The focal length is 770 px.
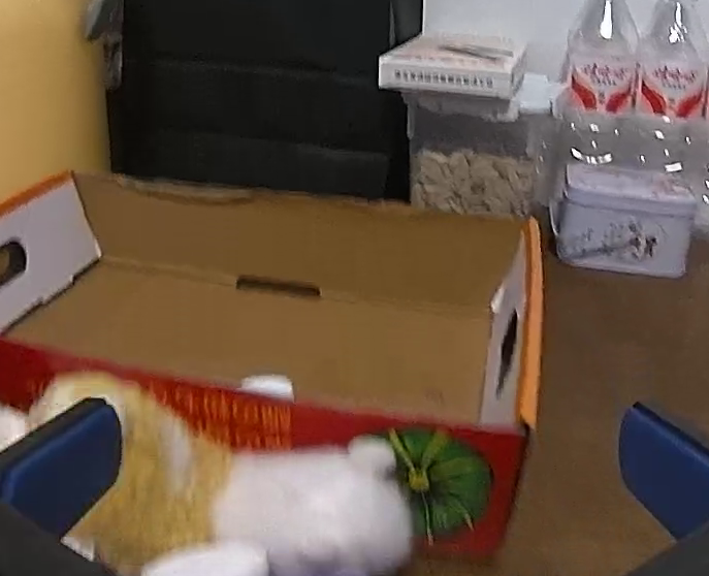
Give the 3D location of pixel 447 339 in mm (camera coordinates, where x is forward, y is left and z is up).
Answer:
(471, -57, -32)

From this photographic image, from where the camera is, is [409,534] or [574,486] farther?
[574,486]

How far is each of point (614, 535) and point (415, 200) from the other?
0.36 metres

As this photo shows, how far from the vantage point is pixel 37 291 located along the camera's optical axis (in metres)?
0.48

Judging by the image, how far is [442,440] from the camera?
0.28 metres

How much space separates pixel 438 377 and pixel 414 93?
237 millimetres

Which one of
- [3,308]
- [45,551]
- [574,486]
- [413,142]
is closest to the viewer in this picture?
[45,551]

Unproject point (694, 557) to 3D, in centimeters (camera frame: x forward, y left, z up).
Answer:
(6.8, -3.4, -2.8)

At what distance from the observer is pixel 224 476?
0.26 m

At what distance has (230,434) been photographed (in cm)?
29.5

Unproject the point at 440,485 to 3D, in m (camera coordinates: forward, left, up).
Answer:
(0.284, -0.032, -0.075)

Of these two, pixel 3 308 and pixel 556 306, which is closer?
pixel 3 308

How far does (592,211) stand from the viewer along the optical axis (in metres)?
0.56

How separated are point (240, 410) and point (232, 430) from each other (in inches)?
0.44

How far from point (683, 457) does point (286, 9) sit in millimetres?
558

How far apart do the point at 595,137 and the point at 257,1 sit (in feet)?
1.01

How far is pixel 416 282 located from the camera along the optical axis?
50.1 centimetres

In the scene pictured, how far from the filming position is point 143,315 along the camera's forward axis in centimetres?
48.7

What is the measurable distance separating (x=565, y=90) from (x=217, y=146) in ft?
0.99

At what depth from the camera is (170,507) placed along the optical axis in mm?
237

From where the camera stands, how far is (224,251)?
52.9cm

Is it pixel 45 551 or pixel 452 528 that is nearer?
pixel 45 551

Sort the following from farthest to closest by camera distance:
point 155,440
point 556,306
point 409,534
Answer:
1. point 556,306
2. point 409,534
3. point 155,440
